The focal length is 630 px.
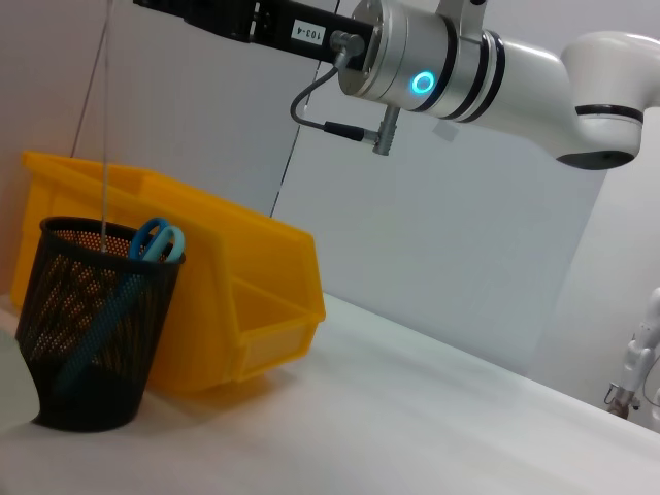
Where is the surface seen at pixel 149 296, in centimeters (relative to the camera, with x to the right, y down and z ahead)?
(-9.8, 2.6, 35.4)

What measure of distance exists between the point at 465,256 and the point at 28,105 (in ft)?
1.81

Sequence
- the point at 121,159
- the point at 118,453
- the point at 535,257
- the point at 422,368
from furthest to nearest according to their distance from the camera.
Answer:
the point at 535,257, the point at 422,368, the point at 121,159, the point at 118,453

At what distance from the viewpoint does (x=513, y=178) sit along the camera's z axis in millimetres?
801

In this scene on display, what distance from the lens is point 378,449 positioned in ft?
1.49

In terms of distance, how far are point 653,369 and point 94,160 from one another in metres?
2.31

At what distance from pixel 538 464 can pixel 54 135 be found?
18.67 inches

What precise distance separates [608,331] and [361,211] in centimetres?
185.3

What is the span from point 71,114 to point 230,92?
0.23 meters

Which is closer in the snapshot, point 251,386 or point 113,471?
point 113,471

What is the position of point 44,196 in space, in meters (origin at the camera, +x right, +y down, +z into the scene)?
(-0.203, -0.039, 0.463)

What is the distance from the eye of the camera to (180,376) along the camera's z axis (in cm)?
42.1

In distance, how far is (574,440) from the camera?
615 millimetres

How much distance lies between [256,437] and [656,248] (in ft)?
7.47

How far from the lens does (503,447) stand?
54.0 cm

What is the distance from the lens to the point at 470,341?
2.715 ft

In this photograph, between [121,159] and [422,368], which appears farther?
[422,368]

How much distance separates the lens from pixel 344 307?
0.84m

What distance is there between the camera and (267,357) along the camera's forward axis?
45.1cm

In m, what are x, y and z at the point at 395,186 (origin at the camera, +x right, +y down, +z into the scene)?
(0.098, -0.086, 0.849)

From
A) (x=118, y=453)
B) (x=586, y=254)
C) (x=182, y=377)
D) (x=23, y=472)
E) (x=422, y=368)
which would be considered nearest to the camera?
(x=23, y=472)

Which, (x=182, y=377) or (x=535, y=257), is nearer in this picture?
(x=182, y=377)

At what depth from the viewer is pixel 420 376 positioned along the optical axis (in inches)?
25.75
